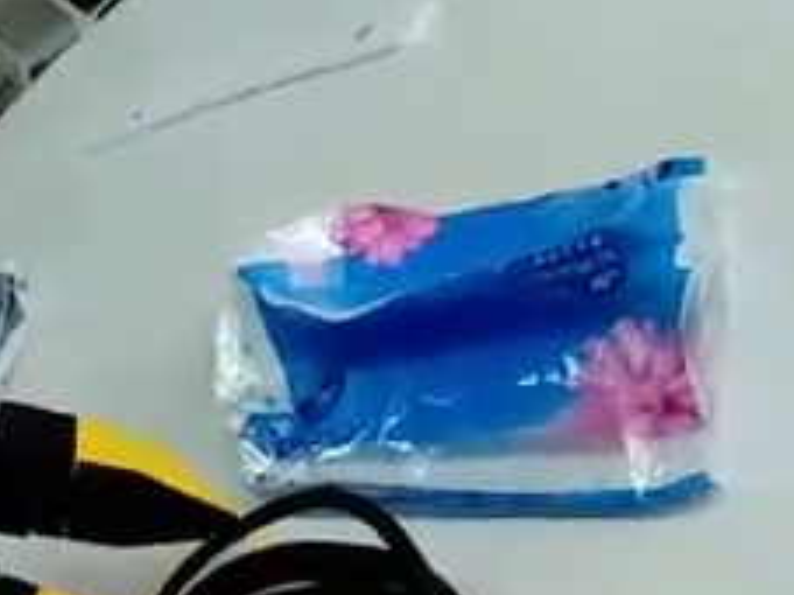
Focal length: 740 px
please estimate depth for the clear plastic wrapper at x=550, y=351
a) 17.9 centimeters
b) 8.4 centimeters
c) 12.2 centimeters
a
